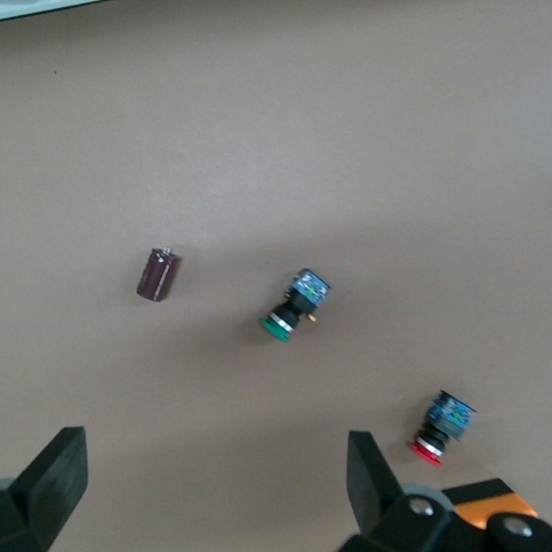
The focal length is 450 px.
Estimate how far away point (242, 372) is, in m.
0.509
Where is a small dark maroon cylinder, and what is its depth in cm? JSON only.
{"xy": [159, 275], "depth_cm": 46.7}
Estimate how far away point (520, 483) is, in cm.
53.8
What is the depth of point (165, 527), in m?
0.532
